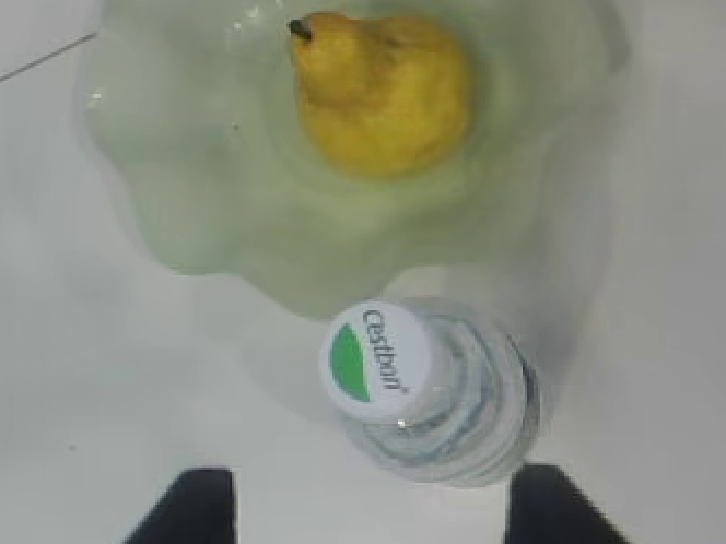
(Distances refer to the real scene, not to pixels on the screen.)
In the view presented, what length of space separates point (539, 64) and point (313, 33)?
4.05 inches

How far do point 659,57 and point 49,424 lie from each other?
31.3 cm

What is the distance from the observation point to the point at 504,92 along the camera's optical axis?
1.514 ft

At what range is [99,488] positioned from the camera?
1.558 ft

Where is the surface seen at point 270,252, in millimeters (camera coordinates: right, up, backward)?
(-40, 9, -463)

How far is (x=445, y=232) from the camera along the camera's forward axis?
444 mm

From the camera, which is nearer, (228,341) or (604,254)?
(604,254)

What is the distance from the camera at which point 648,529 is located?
41.6cm

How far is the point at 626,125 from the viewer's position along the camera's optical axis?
0.454 meters

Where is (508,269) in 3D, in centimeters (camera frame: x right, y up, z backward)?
(6.1, 0.1, -45.3)

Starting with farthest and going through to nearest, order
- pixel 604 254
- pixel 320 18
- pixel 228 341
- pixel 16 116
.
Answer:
1. pixel 16 116
2. pixel 228 341
3. pixel 604 254
4. pixel 320 18

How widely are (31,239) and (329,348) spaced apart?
281mm

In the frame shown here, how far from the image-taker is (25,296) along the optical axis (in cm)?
50.6

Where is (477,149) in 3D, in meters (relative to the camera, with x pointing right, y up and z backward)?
(0.049, 0.052, -0.460)

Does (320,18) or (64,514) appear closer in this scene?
(320,18)

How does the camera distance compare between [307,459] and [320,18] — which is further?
[307,459]

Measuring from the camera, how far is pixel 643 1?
1.525 ft

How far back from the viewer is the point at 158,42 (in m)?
0.478

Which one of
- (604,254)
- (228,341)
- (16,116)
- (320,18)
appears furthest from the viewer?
(16,116)

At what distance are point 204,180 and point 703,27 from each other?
0.222m

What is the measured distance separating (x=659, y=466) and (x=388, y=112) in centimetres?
17.3

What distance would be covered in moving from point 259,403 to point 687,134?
21.3 centimetres

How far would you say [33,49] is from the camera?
21.10 inches
